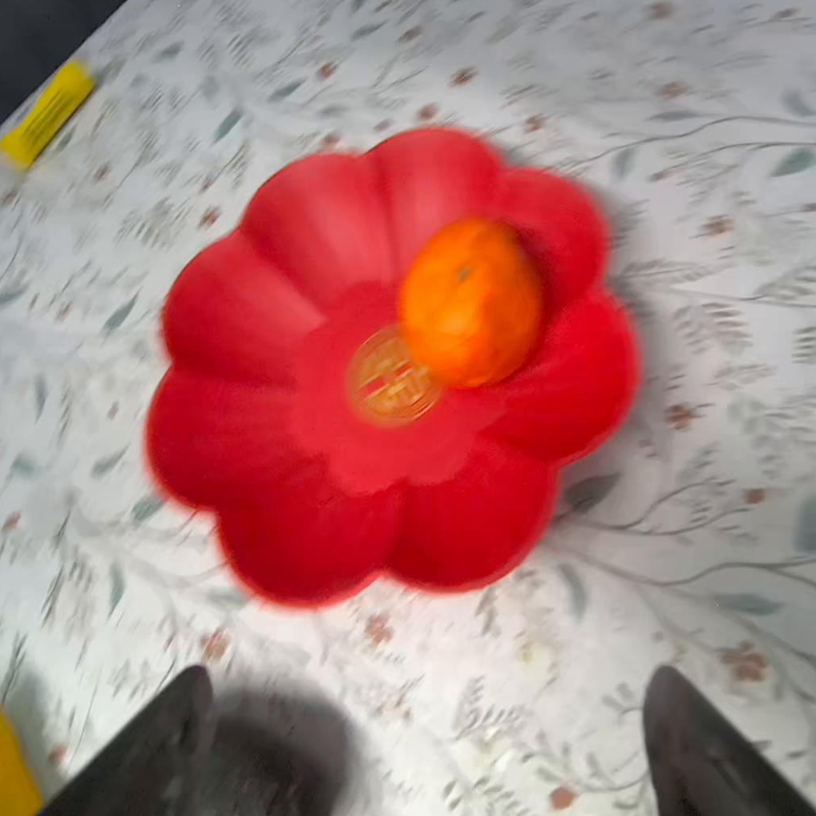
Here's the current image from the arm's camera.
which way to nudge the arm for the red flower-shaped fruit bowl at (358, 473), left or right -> left
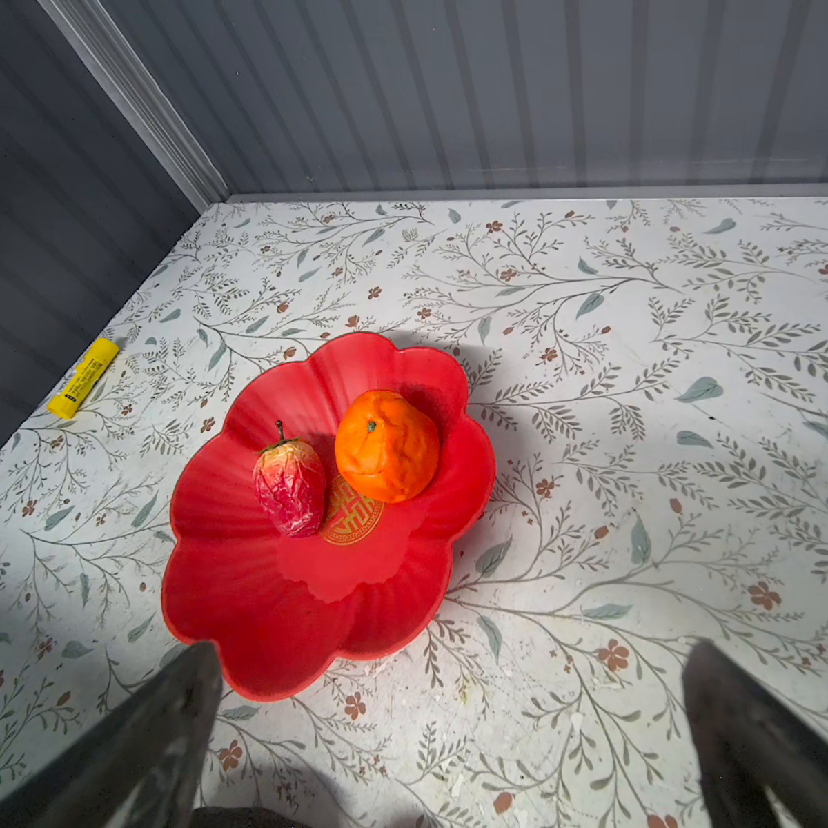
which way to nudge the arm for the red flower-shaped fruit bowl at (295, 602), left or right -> left
